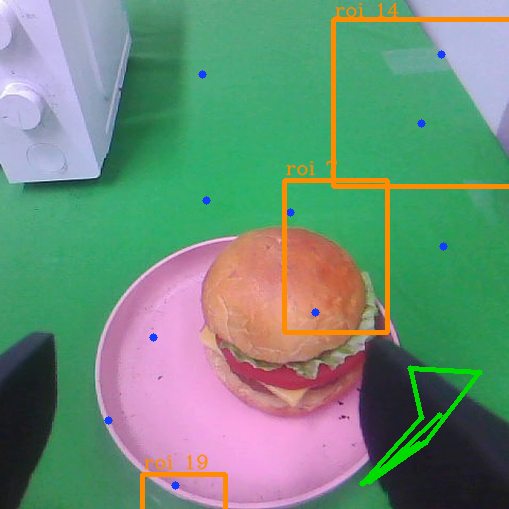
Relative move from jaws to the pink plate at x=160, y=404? Left 34 mm, then down 179 mm, then forward 215 mm
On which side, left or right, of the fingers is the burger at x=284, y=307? Right
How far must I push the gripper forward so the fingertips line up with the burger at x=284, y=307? 185 mm
